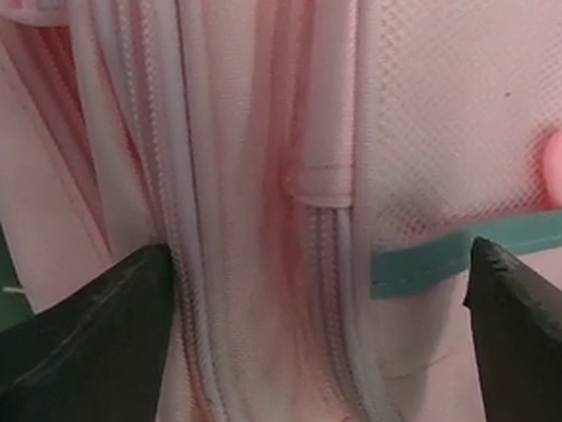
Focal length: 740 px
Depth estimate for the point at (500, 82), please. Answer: 153 millimetres.
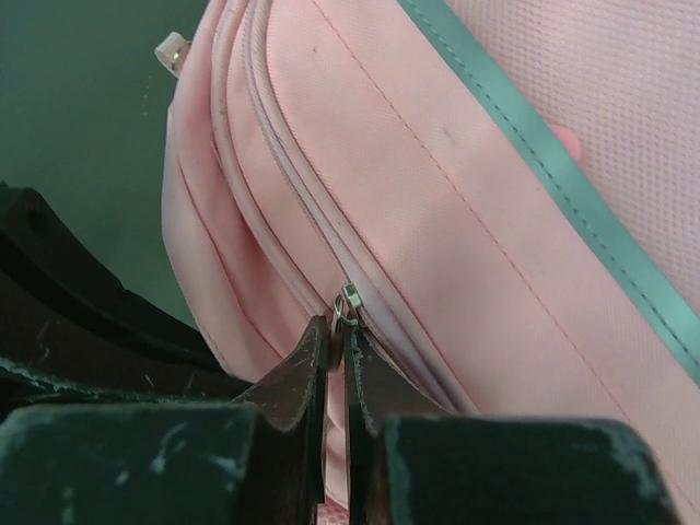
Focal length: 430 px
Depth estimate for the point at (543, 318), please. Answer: 130 millimetres.
